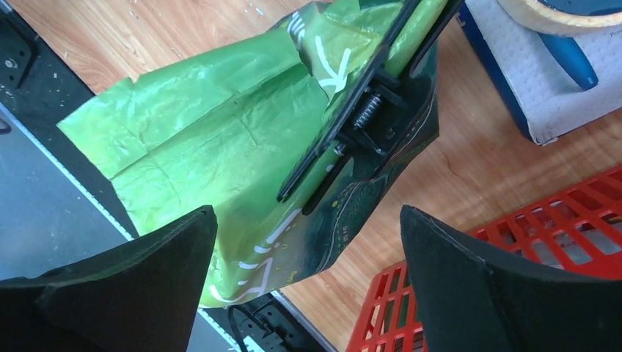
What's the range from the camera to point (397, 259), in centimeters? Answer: 33.7 centimetres
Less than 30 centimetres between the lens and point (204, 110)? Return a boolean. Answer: true
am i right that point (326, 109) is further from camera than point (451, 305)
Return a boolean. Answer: true
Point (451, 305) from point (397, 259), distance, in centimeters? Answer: 25.6 centimetres
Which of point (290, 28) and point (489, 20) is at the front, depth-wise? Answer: point (290, 28)
